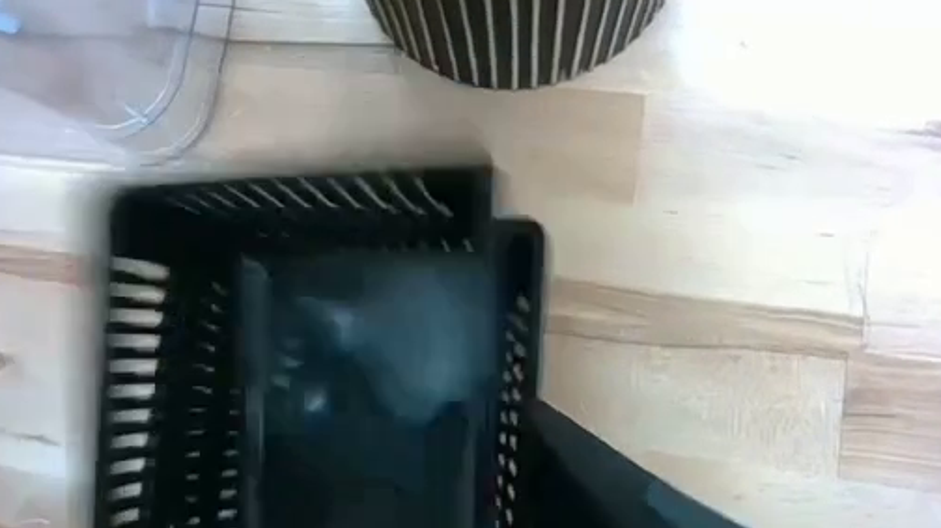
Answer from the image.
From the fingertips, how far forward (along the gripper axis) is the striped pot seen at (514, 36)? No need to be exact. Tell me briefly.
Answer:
About 124 mm.
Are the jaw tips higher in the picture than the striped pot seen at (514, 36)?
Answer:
No.
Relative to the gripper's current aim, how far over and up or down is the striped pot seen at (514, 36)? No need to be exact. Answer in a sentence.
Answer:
Slide 10 mm to the right and 77 mm up.
